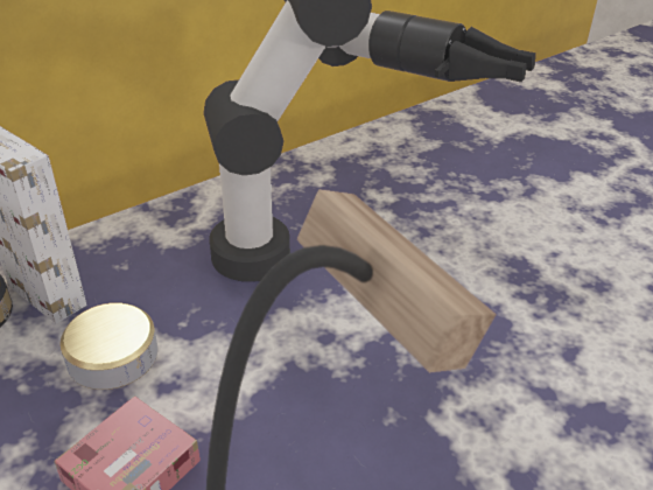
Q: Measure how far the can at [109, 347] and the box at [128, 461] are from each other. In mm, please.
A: 124
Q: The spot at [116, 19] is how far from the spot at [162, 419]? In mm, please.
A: 694
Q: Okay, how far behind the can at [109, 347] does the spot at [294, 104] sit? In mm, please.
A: 709
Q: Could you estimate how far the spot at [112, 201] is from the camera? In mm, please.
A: 1251
